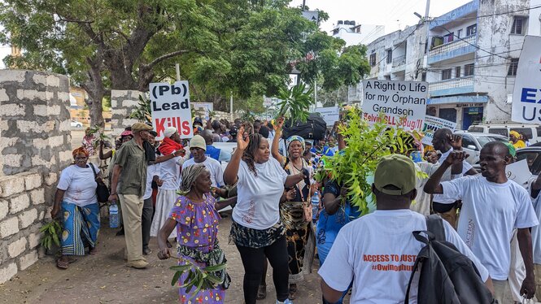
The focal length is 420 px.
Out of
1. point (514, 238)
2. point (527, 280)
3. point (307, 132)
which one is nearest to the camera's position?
point (527, 280)

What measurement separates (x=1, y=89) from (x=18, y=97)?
0.71 feet

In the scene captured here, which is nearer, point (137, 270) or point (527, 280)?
point (527, 280)

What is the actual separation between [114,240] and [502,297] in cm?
569

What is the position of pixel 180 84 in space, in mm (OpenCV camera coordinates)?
(-1501, -1129, 6965)

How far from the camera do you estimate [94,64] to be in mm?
15719

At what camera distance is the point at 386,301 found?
1.86 m

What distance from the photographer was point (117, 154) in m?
5.62

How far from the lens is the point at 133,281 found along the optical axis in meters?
5.29

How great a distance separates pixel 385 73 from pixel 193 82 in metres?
28.9

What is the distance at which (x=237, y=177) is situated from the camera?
402 centimetres

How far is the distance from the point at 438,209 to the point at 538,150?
386cm

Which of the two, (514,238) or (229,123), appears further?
(229,123)

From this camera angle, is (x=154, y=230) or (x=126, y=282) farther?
(x=154, y=230)

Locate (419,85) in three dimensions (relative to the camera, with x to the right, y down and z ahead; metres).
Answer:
(2.22, -0.99, 6.26)

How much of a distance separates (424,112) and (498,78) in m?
24.8

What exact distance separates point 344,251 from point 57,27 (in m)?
14.2

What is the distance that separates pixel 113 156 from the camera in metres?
6.69

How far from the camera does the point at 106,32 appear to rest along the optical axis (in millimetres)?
13500

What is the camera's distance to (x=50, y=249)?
567 centimetres

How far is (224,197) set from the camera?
4.57m

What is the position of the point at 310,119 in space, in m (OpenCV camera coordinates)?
(0.88, -0.71, 9.20)

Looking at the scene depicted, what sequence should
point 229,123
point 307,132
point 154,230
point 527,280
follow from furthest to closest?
1. point 229,123
2. point 307,132
3. point 154,230
4. point 527,280
